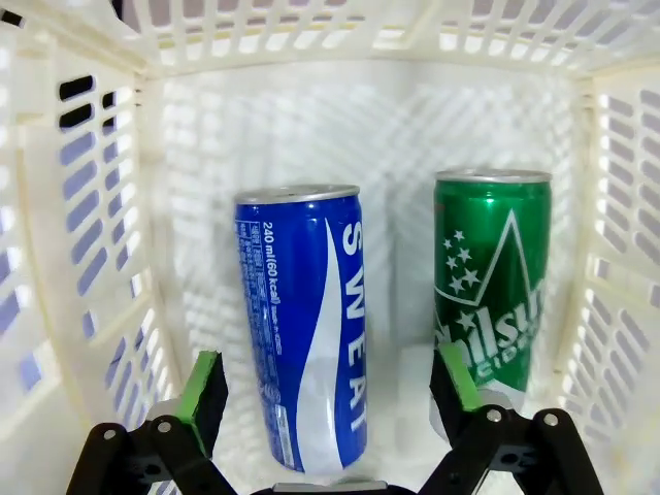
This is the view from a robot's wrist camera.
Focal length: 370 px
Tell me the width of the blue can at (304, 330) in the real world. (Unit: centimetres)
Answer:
About 4.7cm.
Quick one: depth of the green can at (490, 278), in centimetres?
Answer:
About 13.7cm.
